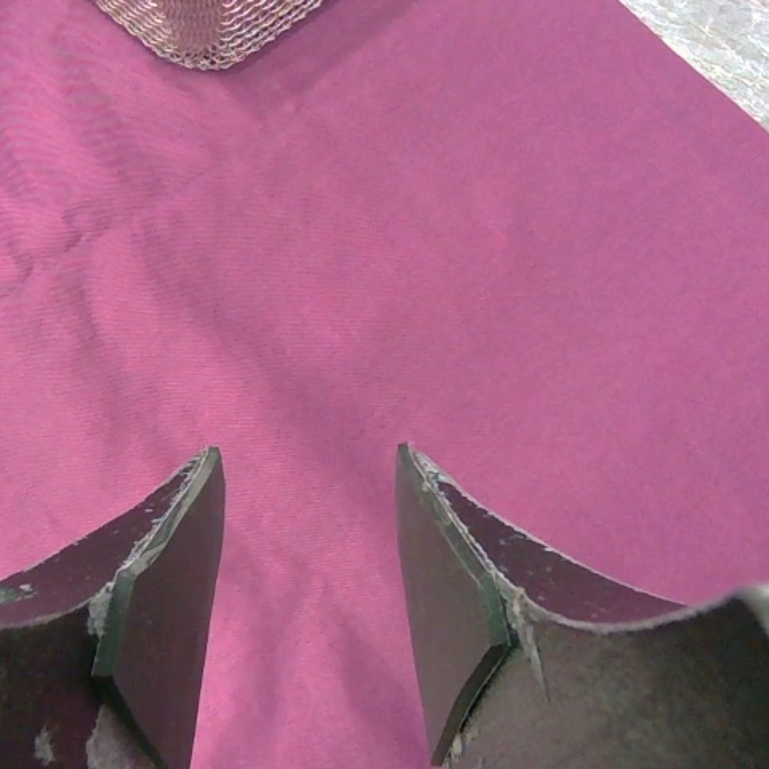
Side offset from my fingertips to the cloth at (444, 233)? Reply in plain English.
5.8 cm to the right or so.
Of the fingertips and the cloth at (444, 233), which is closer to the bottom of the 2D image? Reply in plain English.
The fingertips are nearer the bottom of the 2D image than the cloth at (444, 233).
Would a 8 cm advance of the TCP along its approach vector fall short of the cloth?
yes
